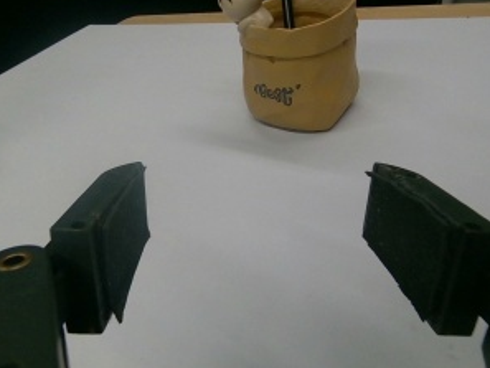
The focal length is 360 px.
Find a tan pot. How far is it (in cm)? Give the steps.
Location: (299, 65)
Endpoints: (243, 62), (355, 59)
Size in pixels = √((355 − 243)² + (62 − 59)²) = 112 px
Actual size ≈ 7.5 cm
Depth = focal length × actual size / size in pixels = 360 × 7.5 / 112 = 24.1 cm
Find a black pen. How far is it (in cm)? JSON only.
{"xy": [287, 10], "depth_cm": 25.4}
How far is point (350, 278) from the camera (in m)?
0.166
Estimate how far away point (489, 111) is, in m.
0.232
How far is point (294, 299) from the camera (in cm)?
16.5
